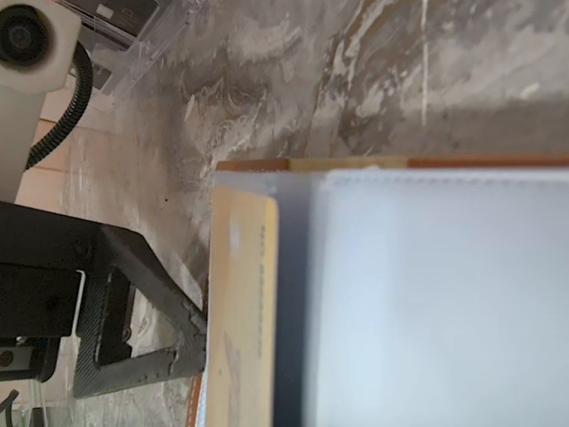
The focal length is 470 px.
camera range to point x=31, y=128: 0.18 m
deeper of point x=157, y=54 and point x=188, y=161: point x=157, y=54
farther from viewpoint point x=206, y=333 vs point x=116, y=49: point x=116, y=49
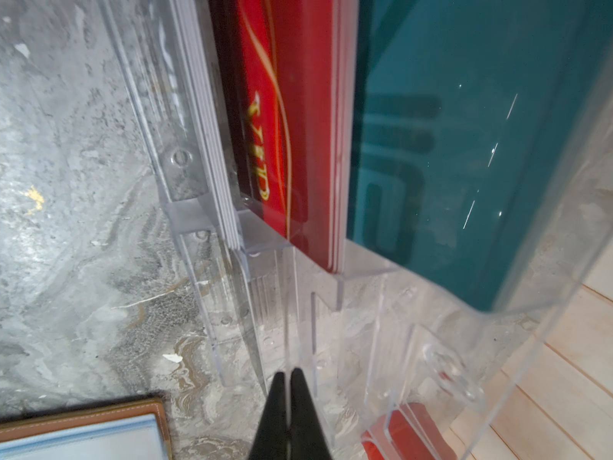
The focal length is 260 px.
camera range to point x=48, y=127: 0.09 m
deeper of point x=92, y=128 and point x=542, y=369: point x=542, y=369
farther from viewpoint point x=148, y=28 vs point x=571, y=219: point x=571, y=219
